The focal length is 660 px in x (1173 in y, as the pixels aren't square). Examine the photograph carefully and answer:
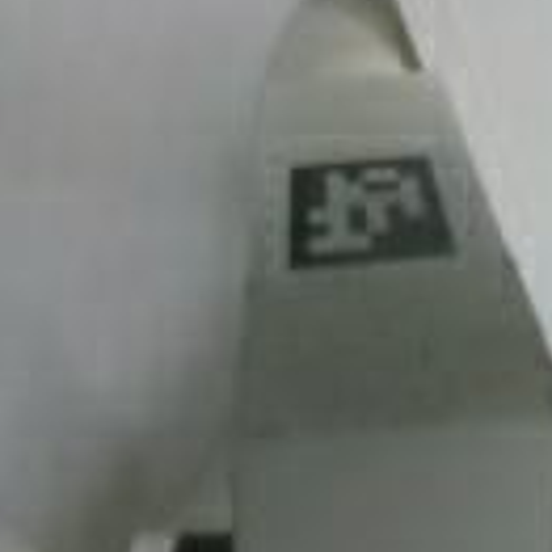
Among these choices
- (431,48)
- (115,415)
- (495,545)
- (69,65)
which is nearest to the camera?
(495,545)

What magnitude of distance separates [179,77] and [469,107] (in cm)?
6.3

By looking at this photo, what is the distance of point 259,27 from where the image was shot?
0.145 metres

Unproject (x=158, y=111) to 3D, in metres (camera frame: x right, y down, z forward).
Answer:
(-0.026, -0.020, 0.149)

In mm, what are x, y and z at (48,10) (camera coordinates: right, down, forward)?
(-47, -31, 143)

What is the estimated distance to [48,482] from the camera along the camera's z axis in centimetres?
17.1

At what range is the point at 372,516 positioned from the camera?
6.0cm

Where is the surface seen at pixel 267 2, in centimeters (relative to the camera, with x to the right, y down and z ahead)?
(-0.2, -3.3, 14.4)

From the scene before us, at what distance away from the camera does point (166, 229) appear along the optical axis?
0.511ft

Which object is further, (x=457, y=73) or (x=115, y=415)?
(x=115, y=415)

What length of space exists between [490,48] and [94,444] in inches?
4.23

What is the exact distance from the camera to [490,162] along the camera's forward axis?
0.126m

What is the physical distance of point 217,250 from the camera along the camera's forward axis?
157 mm

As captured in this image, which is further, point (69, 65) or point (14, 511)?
point (14, 511)

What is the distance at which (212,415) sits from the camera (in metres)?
0.167

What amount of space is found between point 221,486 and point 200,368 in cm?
1.9

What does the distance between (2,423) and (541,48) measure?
13.1 cm

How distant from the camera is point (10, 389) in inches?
6.47

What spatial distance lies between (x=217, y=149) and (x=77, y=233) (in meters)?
0.033

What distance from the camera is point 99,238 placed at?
0.156 metres

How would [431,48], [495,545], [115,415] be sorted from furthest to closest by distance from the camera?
[115,415] → [431,48] → [495,545]

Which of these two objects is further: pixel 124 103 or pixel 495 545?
pixel 124 103
